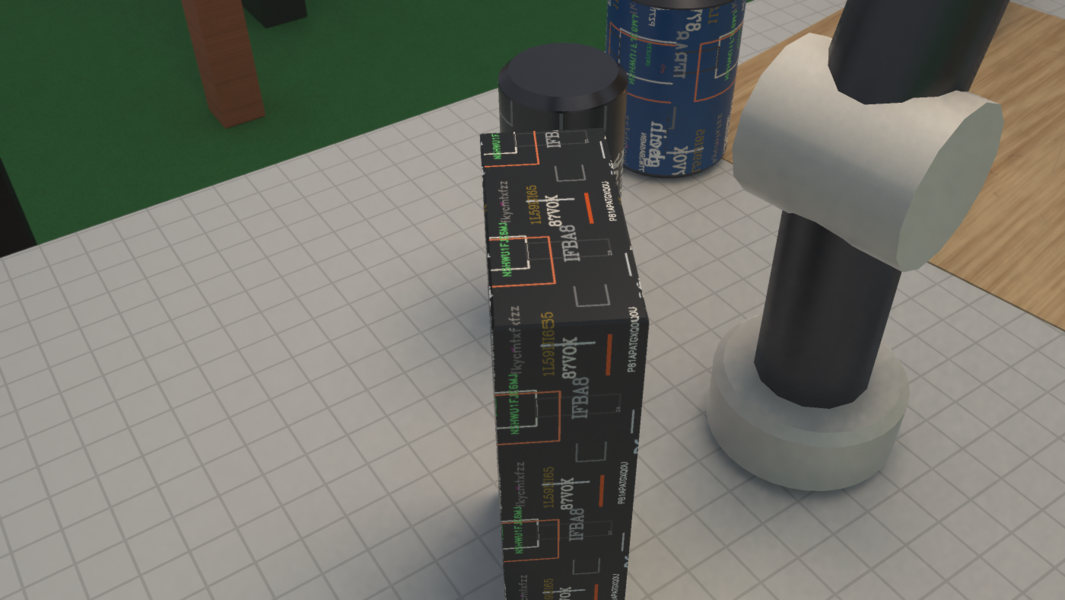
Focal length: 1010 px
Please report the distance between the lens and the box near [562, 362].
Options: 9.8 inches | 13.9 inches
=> 9.8 inches
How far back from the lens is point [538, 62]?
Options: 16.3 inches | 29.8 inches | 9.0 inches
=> 16.3 inches
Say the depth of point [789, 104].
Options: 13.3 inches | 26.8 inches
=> 13.3 inches
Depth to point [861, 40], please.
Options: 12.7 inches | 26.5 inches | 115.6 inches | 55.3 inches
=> 12.7 inches
